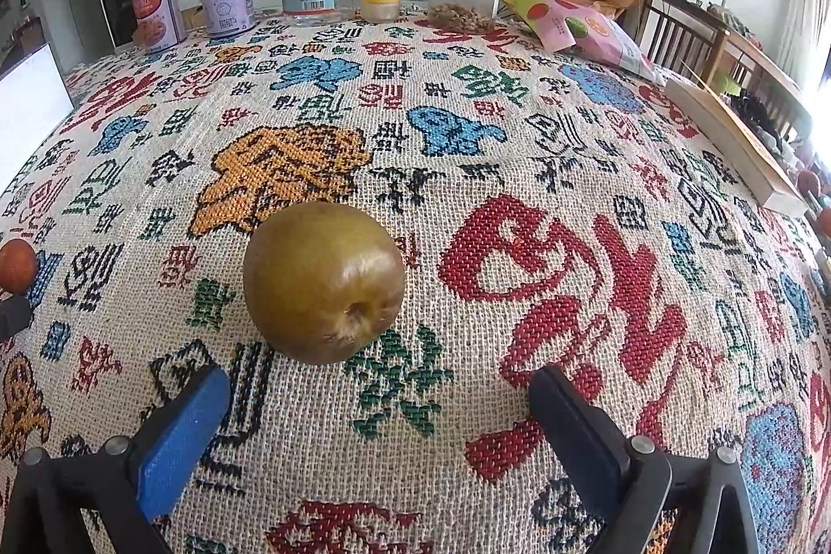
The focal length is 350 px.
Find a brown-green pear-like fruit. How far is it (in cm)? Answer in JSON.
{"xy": [324, 283], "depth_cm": 8.7}
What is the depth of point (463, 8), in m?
0.309
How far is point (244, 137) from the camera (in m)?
0.194
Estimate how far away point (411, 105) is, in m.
0.211
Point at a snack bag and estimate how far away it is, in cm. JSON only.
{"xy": [579, 28], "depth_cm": 27.1}
